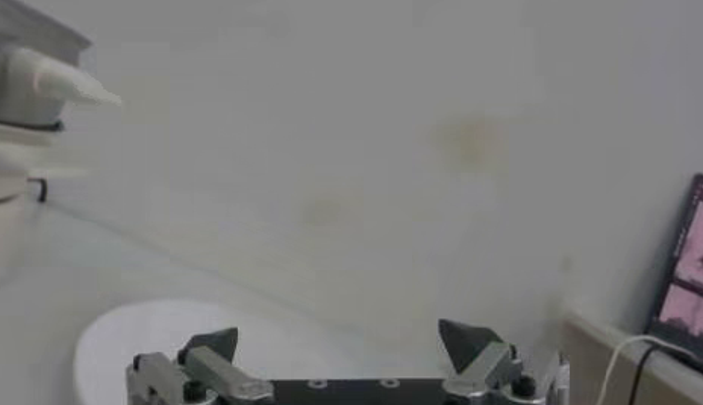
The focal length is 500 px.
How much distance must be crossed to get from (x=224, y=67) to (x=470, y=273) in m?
0.451

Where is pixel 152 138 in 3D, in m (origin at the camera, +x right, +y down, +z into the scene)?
(-0.270, -0.086, 0.661)

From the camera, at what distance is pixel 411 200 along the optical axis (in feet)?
2.343

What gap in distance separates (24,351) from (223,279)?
1.138 ft

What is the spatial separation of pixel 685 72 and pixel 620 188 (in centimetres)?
18.4

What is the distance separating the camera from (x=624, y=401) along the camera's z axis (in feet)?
1.872

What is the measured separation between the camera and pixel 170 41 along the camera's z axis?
660 mm

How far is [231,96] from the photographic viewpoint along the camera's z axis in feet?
2.195

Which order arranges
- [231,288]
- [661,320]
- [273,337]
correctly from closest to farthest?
1. [273,337]
2. [231,288]
3. [661,320]

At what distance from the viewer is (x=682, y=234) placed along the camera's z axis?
749mm

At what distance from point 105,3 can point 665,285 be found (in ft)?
2.870

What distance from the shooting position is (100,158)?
656mm

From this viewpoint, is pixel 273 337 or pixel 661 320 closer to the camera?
pixel 273 337

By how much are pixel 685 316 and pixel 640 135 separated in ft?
0.874

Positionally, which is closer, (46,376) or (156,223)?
(46,376)

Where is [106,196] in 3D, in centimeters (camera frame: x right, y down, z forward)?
(-33.5, -0.8, 66.2)

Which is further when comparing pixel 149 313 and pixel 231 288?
pixel 231 288

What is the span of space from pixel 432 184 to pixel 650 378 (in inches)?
13.48

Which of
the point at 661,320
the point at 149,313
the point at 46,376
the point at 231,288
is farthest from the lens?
the point at 661,320

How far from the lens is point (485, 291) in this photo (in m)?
0.744

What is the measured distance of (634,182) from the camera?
75.1cm

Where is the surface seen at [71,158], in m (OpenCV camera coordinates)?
(-0.378, -0.059, 0.650)

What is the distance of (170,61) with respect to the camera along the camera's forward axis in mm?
661
